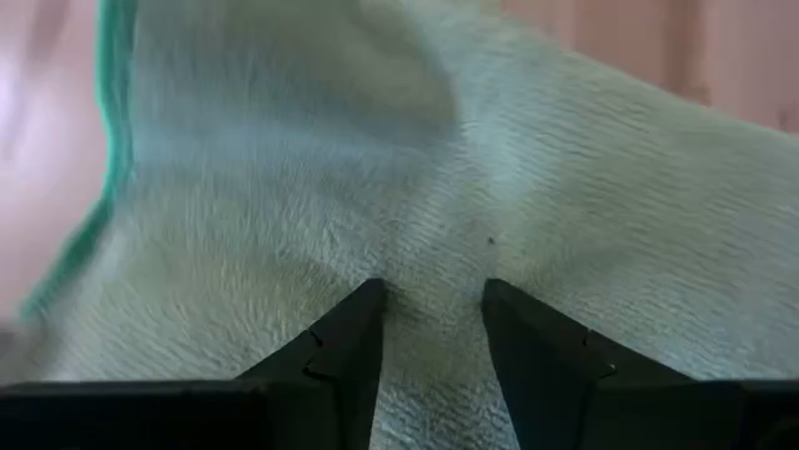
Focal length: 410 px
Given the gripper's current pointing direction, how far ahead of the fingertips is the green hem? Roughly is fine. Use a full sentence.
In the gripper's forward direction, the gap from the tips to the green hem measures 1 cm.
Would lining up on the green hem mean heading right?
No
